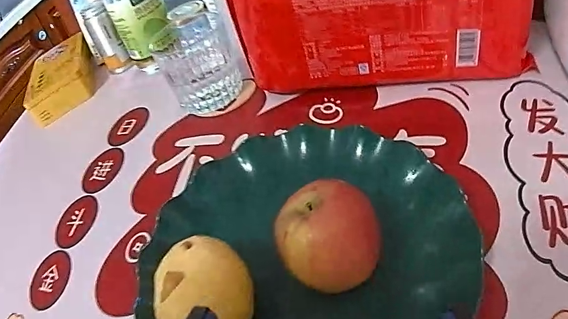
The horizontal direction the yellow pear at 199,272 must move in the image to reach the red-yellow apple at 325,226 is right.
Looking at the image, the yellow pear is positioned relative to the yellow box at 60,82 in this vertical direction: down.
The horizontal direction the yellow box at 60,82 must move in the image to reach the yellow pear is right.
Toward the yellow box at 60,82, the red-yellow apple must move in the image in this vertical direction: up.
In terms of distance from the viewer, the yellow box at 60,82 is, compared with the yellow pear, farther.
With the yellow box at 60,82 as reference, camera depth of the red-yellow apple: closer.
